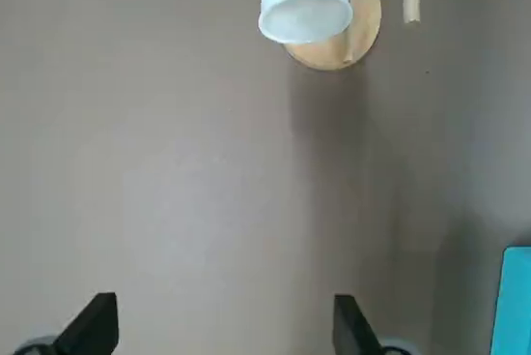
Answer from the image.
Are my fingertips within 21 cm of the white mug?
no
